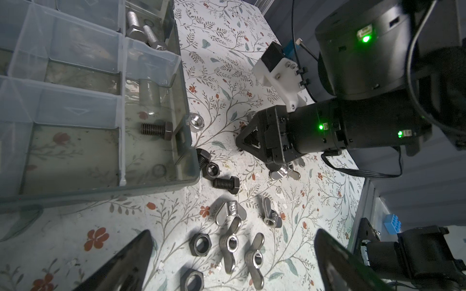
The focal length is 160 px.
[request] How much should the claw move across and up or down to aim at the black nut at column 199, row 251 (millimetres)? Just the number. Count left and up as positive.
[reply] +36, -91
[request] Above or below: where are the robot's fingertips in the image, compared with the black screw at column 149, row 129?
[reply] below
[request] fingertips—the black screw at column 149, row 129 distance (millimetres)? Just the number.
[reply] 156
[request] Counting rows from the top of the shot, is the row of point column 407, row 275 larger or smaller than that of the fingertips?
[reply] larger
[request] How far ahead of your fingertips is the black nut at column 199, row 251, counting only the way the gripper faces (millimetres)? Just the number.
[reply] 52
